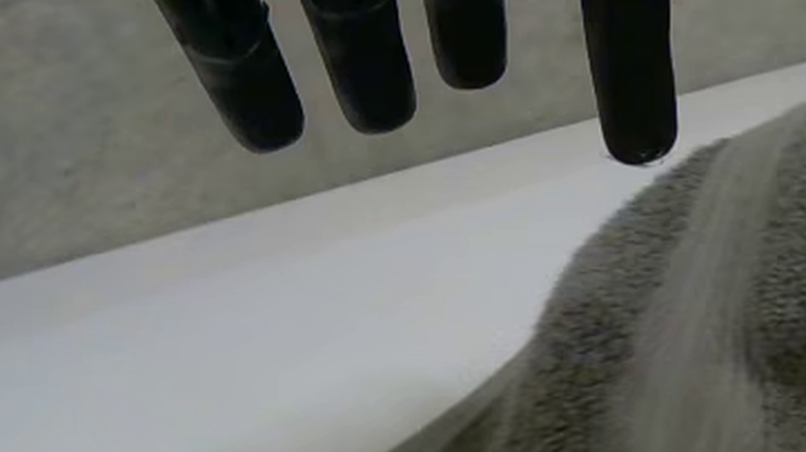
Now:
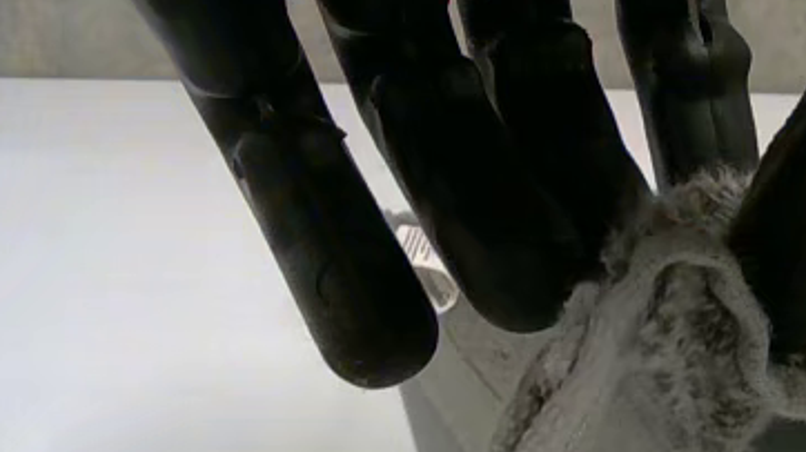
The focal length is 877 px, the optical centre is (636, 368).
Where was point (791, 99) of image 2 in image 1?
[494, 149]
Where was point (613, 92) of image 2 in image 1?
[267, 210]
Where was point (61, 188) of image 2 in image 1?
out of view
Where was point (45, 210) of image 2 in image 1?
out of view
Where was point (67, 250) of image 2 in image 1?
out of view
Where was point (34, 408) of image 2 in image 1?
out of view
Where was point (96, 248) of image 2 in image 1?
out of view
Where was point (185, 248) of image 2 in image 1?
out of view
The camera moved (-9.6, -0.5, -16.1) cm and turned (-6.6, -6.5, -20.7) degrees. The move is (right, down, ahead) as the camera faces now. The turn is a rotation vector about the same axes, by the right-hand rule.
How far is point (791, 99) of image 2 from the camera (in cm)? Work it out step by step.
Same point in image 1: (494, 149)
Lens distortion: small
With the camera's turn undone = (494, 149) rotated by (6.6, 6.5, 20.7) degrees = (697, 22)
Shift in x = 697 - 791 = -94 px
Pixels from centre = 697 - 636 = 61 px
Depth = (focal length · move right - pixels from centre · move ahead) / shift = (877 · (-9.6) - 61 · (-16.1)) / (-94) = (-8419.2 - (-982.1)) / (-94) = -7437.1 / (-94) = 79.1 cm
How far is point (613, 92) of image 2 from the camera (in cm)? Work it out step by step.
Same point in image 1: (267, 210)
Lens distortion: small
With the camera's turn undone = (267, 210) rotated by (6.6, 6.5, 20.7) degrees = (463, 9)
Shift in x = 463 - 613 = -150 px
Pixels from centre = 463 - 636 = -173 px
Depth = (focal length · move right - pixels from centre · move ahead) / shift = (877 · (-9.6) - (-173) · (-16.1)) / (-150) = (-8419.2 - 2785.3) / (-150) = -11204.5 / (-150) = 74.7 cm
